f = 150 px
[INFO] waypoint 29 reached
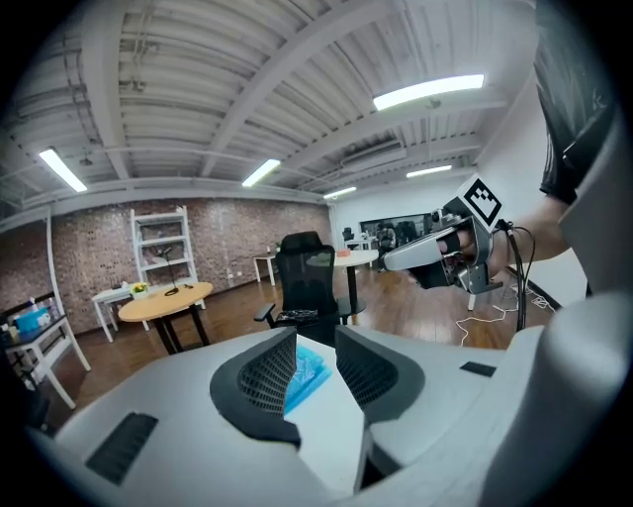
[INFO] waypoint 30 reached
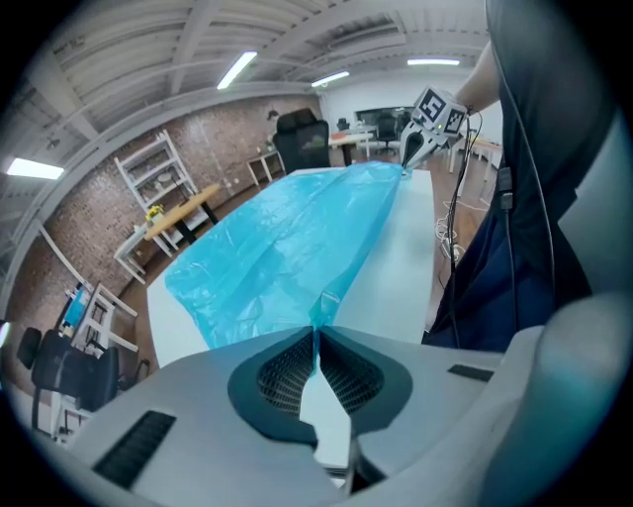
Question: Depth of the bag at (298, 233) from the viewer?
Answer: 0.30 m

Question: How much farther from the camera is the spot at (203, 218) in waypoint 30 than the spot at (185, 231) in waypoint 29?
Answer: 0.45 m

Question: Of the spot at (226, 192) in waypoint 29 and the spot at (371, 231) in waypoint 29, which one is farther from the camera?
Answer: the spot at (371, 231) in waypoint 29

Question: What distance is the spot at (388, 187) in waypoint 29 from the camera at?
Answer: 4.87 m

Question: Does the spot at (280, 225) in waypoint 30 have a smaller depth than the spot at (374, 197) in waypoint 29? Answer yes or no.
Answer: yes

